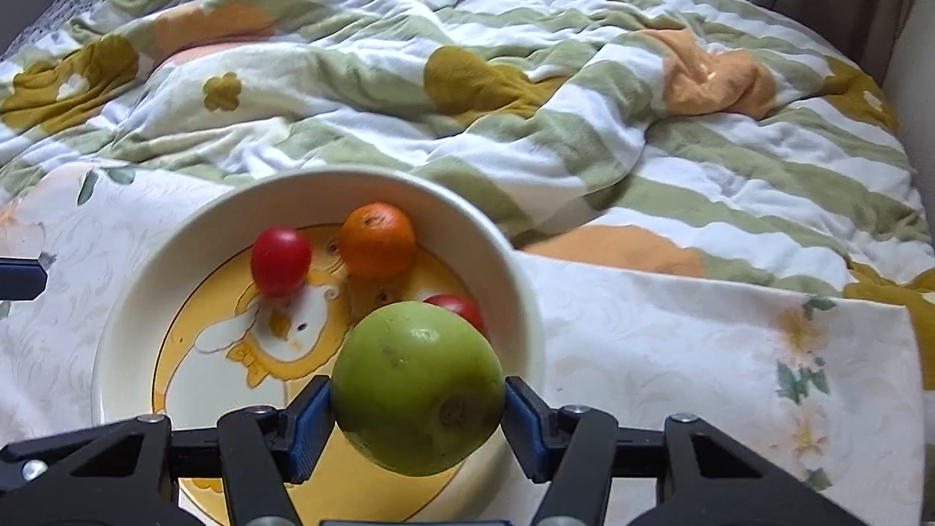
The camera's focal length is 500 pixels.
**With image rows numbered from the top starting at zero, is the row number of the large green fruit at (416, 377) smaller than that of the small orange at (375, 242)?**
No

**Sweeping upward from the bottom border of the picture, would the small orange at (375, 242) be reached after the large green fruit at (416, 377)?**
Yes

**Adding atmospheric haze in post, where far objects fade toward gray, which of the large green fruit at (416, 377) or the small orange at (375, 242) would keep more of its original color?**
The large green fruit

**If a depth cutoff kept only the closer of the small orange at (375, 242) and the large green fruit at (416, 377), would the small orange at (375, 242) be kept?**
No

